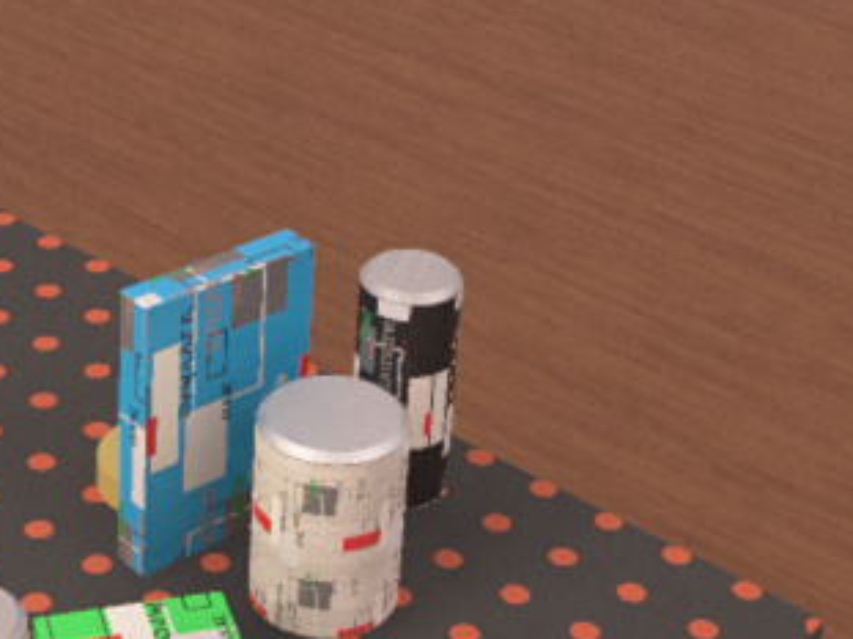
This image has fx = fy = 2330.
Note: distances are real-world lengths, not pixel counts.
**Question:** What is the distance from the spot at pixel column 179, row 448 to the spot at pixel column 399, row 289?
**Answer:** 14cm

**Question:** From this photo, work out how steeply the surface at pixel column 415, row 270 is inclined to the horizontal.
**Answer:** 0°

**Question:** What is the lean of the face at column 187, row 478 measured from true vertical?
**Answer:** 0°

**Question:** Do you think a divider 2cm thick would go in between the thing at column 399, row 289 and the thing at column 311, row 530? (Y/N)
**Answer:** Y

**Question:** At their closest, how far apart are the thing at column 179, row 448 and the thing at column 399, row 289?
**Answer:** 3cm

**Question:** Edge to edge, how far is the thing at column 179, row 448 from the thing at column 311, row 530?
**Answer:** 3cm

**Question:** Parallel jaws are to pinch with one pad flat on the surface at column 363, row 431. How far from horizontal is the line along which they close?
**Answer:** 90°

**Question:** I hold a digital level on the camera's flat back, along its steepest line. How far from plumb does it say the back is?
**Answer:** 31°

